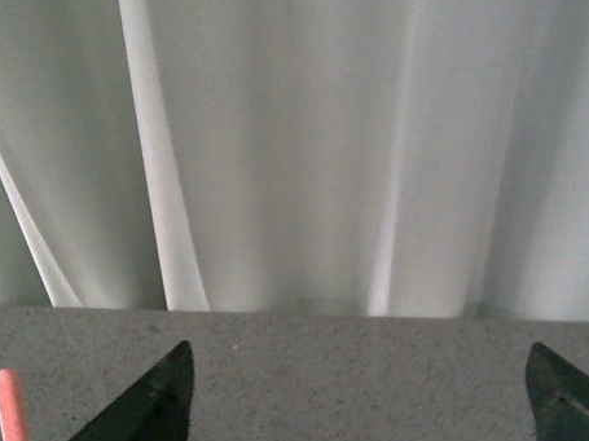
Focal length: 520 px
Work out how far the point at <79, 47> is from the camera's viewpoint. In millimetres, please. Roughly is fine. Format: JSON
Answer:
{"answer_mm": 403}
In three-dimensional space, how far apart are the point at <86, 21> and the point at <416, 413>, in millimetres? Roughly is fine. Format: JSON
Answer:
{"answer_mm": 392}
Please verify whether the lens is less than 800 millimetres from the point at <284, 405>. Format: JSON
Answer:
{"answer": true}
